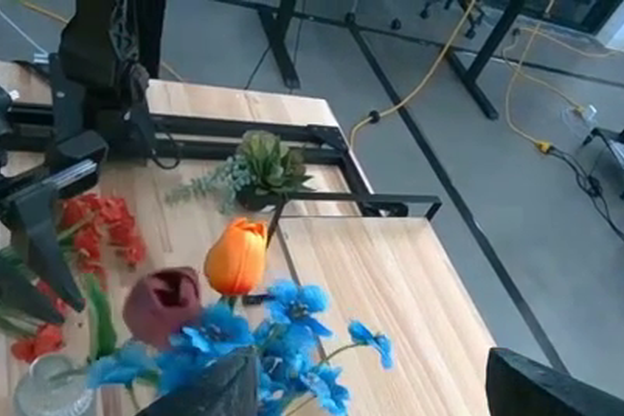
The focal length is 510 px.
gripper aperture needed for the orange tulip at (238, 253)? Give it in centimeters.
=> 3.1 centimeters
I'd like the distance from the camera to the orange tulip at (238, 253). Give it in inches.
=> 10.5 inches
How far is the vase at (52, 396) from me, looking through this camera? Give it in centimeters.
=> 38.1 centimeters
